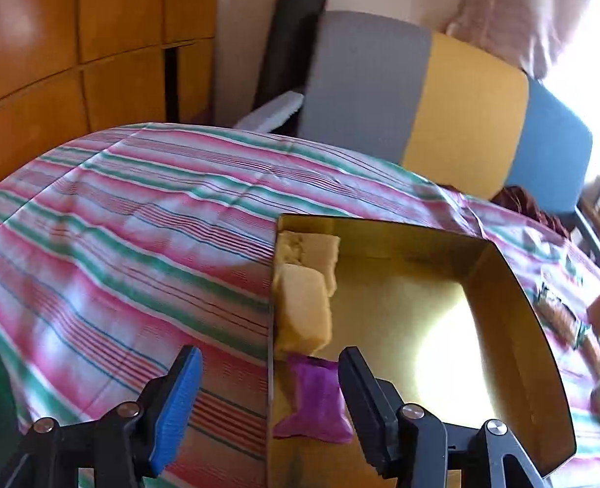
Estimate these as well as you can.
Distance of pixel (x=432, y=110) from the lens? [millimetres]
859 millimetres.
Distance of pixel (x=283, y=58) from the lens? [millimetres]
957 millimetres.
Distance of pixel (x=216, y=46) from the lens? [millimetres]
1151 millimetres.
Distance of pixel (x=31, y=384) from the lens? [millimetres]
154 millimetres.
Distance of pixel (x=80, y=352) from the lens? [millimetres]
199 millimetres.
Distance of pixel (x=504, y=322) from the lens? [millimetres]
289 millimetres.
